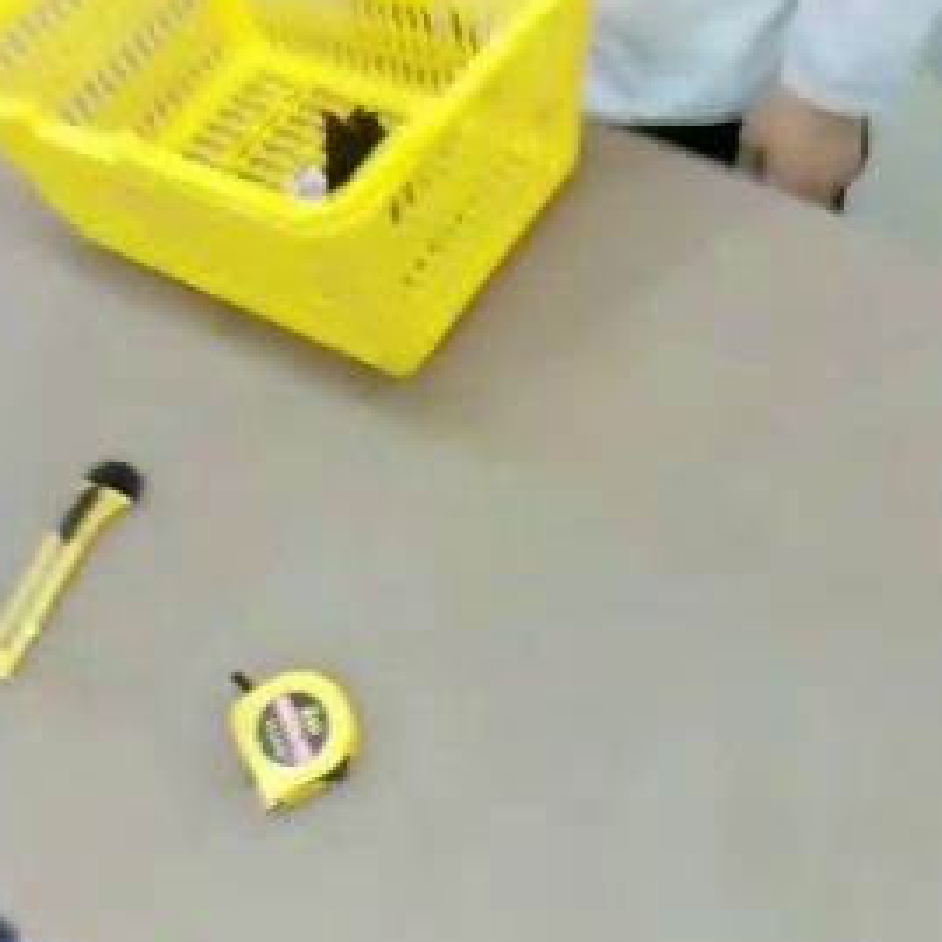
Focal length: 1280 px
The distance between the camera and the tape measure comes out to 61.8 cm.
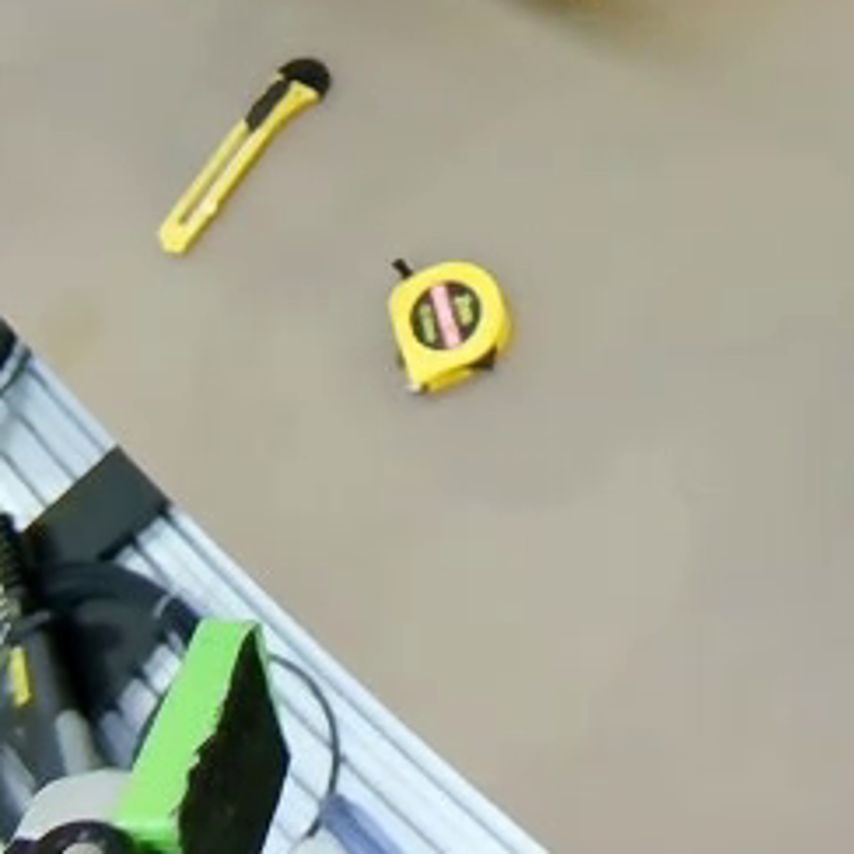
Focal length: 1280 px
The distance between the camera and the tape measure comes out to 64.6 cm.
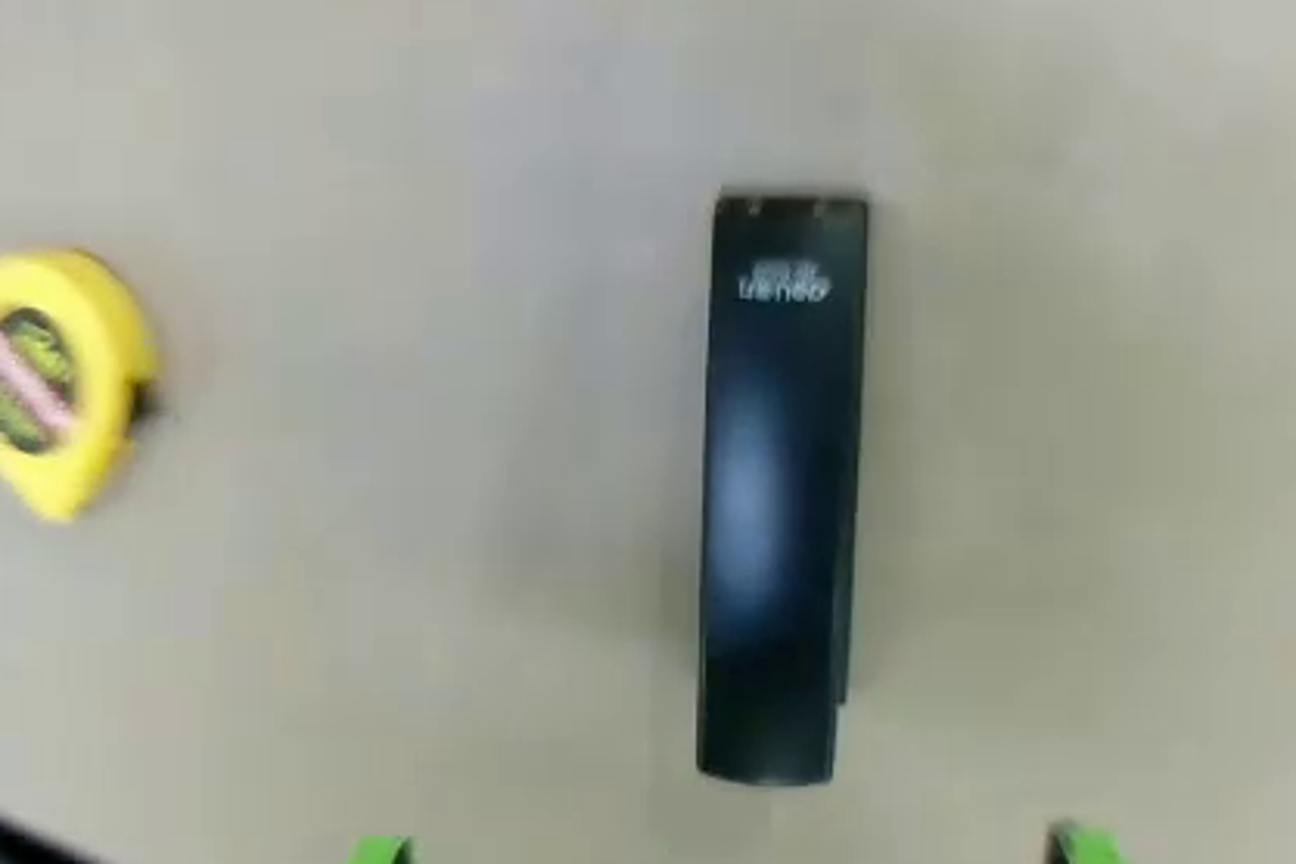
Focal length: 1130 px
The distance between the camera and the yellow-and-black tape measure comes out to 24.4 cm.
